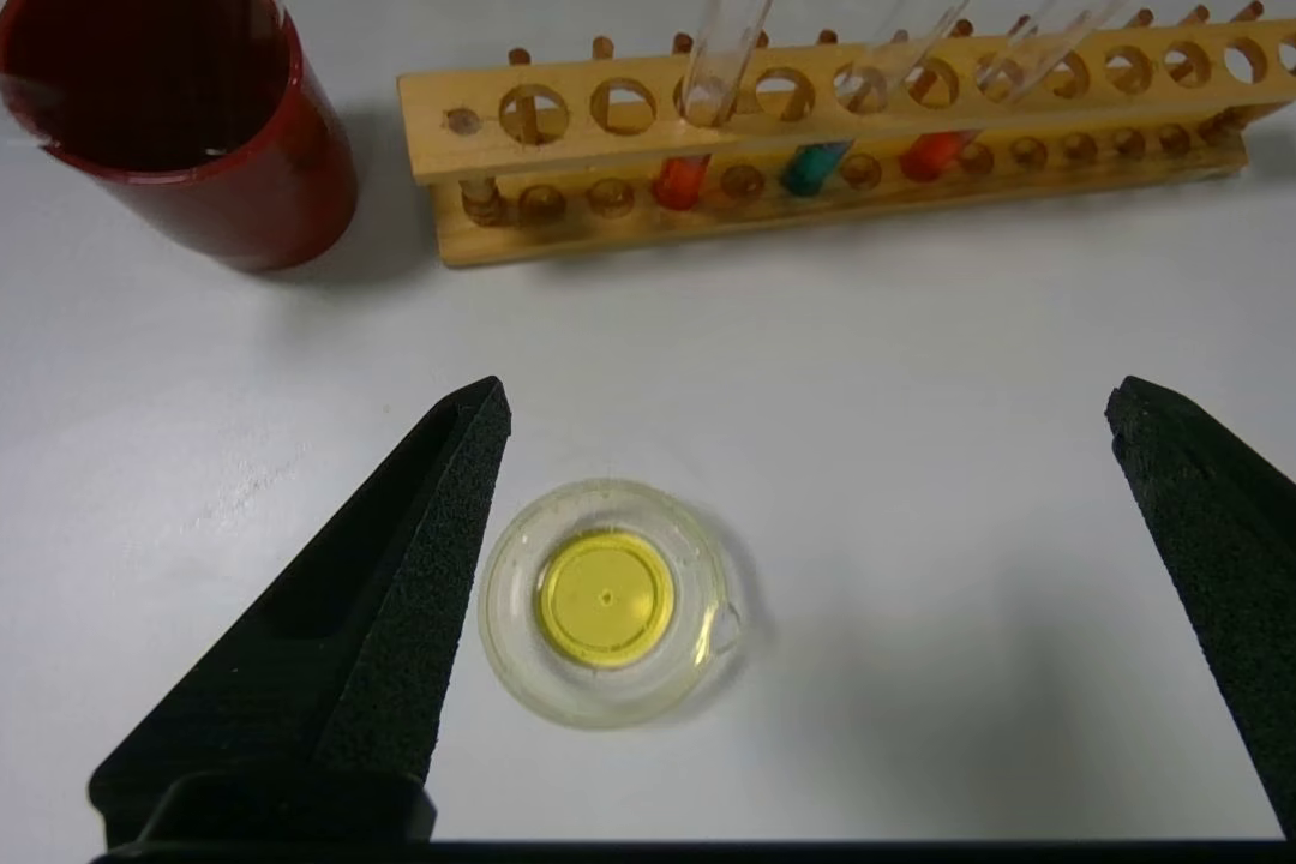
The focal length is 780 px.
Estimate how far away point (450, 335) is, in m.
0.327
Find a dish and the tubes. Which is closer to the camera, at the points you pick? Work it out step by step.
Dish: at (606, 600), depth ≈ 32.0 cm
Tubes: at (720, 60), depth ≈ 24.1 cm
Compare the depths: 24.1 < 32.0
Answer: tubes
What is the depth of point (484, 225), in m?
0.323
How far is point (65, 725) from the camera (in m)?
0.276
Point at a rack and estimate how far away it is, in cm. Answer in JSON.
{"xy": [828, 133], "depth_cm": 28.2}
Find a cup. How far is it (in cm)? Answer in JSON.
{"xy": [181, 133], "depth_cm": 28.2}
